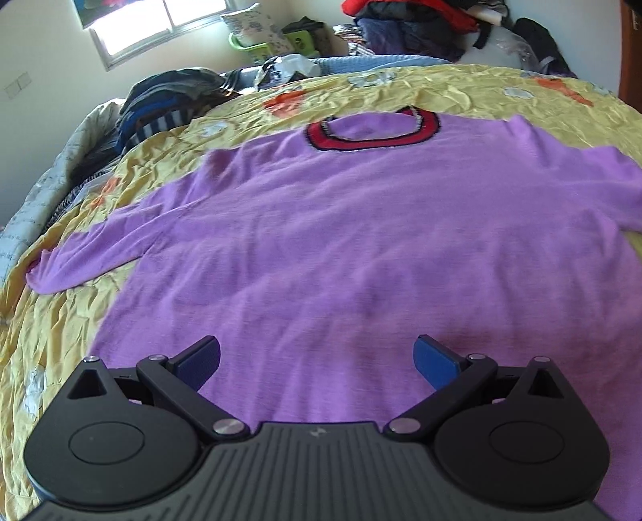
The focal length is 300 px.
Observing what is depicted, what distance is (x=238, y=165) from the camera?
1.161 ft

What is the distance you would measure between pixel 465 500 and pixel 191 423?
0.202ft

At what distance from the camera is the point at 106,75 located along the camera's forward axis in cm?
128.2

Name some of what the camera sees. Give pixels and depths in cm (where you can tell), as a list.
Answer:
- purple sweater (342, 248): 22.4 cm
- red collar (374, 144): 31.7 cm
- yellow bedspread (60, 320)
- window (159, 25)

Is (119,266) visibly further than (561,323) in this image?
Yes

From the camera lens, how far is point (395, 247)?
211 millimetres

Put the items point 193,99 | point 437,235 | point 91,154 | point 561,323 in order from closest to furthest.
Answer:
1. point 561,323
2. point 437,235
3. point 193,99
4. point 91,154

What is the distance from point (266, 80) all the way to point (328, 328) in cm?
77.8

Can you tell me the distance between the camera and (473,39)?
105.0 cm

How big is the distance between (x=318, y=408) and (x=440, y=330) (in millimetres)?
83

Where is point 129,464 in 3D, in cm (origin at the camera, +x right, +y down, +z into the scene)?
(-3.8, 4.0, 4.1)

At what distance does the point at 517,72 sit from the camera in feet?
1.50

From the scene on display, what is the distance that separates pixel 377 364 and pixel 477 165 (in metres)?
0.22

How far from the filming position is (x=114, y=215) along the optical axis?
350mm

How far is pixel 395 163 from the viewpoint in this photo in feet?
0.93

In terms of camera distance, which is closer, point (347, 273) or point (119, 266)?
point (347, 273)

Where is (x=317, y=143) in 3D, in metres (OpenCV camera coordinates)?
(0.000, -0.151, 0.348)

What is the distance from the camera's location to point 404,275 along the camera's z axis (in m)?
0.19
